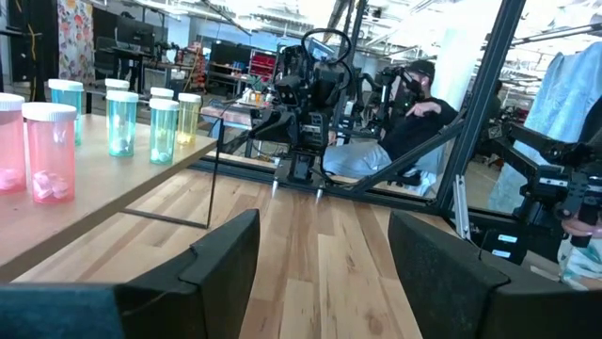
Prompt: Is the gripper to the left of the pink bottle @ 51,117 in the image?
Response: no

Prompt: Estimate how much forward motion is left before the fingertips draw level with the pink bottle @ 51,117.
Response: roughly 8.3 centimetres

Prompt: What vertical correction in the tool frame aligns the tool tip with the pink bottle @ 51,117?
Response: 2.5 centimetres up

